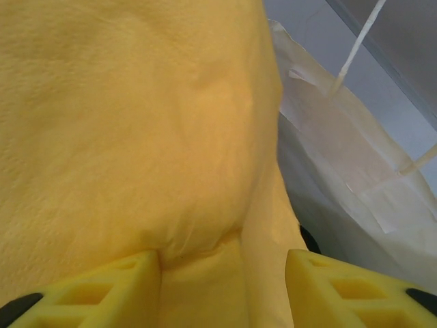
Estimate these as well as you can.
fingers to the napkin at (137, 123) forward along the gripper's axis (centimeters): 1.9
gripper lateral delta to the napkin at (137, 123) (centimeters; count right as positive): -3.0
